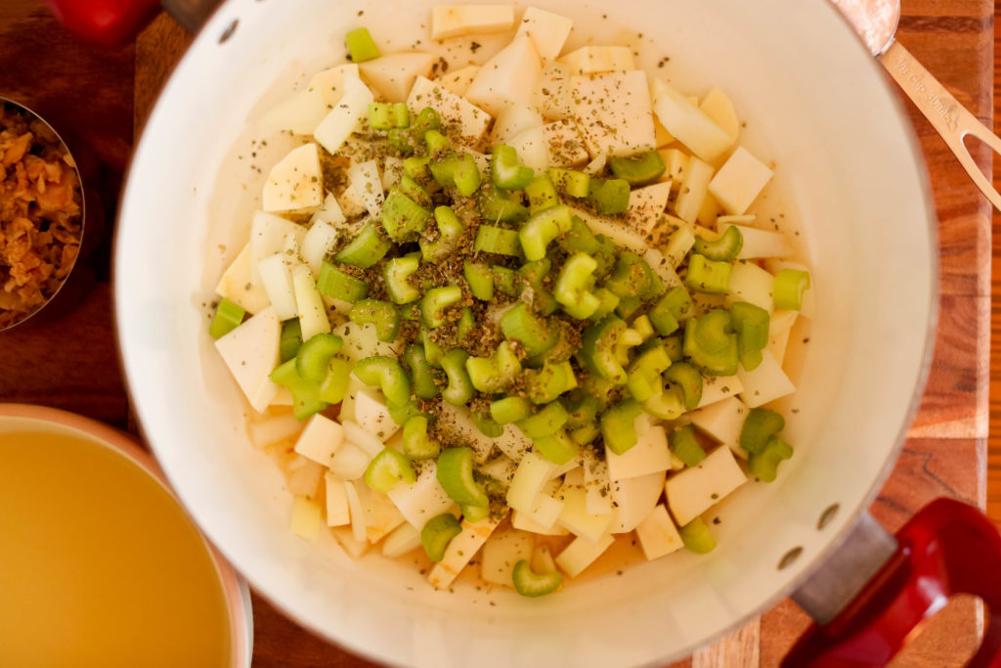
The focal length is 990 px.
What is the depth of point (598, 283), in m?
0.276
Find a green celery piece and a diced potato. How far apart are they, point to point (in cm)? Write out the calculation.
Green celery piece: pixel (637, 168), depth ~ 29.1 cm
Diced potato: pixel (253, 357), depth ~ 28.9 cm
Gap in the image plane ~ 12.5 cm
Depth gap = 29.1 - 28.9 = 0.2 cm
Total distance = sqrt(gap in the image plane**2 + depth gap**2) = sqrt(12.5**2 + 0.2**2) = 12.5 cm
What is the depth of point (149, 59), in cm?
31.1
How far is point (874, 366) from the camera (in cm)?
27.2
